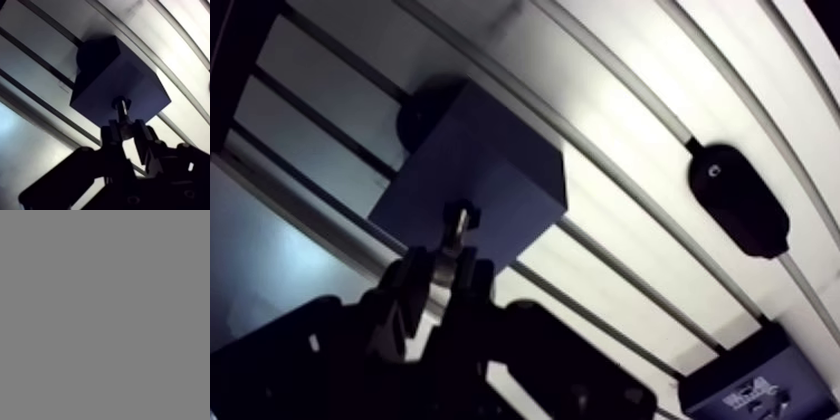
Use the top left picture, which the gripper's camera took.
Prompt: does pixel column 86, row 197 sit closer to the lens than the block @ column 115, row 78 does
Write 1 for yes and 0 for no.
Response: 0

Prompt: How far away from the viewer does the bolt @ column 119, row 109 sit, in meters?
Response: 0.198 m

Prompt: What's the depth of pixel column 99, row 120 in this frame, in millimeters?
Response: 223 mm

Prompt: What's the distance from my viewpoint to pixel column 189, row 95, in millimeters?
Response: 299 mm

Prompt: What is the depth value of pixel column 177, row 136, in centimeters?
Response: 32.9 cm

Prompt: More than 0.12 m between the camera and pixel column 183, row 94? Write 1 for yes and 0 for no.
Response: 1

